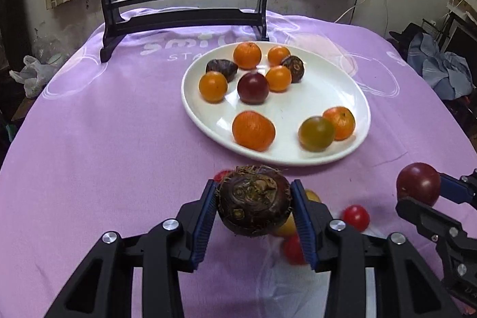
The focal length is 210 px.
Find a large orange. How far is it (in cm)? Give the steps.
Position in the image: (253, 131)
Edge pixels: (233, 121), (272, 140)
Apparent span = sqrt((272 - 233)**2 + (140 - 121)**2) = 43 px
Real span ~ 4.3 cm
Distance from the camera = focal length * real span / apparent span = 210 * 4.3 / 43 = 21.0 cm
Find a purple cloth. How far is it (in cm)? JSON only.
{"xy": [107, 151], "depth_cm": 20.3}
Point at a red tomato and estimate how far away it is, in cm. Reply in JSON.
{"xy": [355, 215], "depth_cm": 16.7}
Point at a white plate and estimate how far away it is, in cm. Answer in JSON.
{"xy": [325, 87], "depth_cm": 32.1}
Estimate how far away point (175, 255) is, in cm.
6.4
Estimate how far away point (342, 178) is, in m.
0.220
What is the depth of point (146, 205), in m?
0.174
